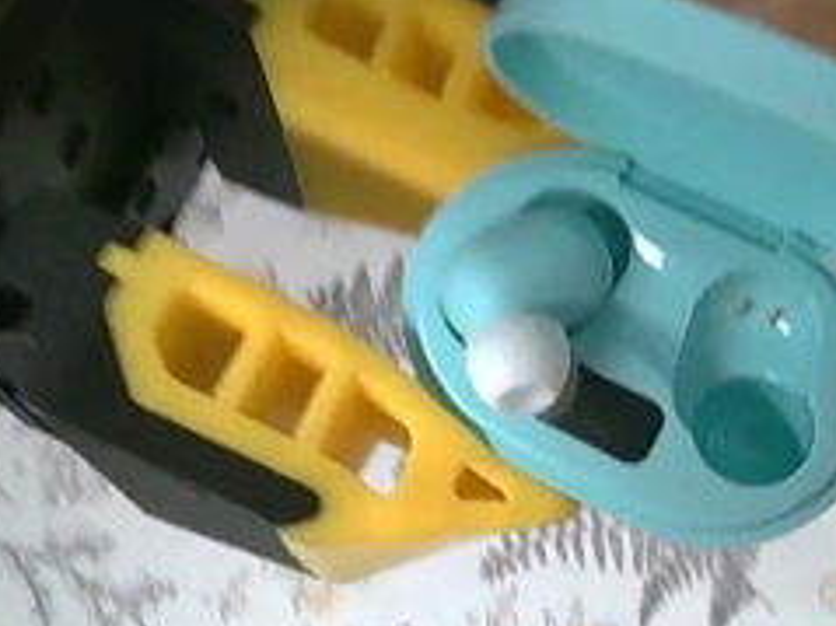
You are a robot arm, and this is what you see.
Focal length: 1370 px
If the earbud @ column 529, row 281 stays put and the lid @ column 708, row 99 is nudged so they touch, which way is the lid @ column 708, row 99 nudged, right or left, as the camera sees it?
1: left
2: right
1: left
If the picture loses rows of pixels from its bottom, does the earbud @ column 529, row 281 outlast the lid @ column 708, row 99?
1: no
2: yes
1: no
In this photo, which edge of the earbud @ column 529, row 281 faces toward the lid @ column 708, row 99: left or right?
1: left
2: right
2: right
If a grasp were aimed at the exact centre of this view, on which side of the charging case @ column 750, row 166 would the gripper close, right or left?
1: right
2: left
2: left
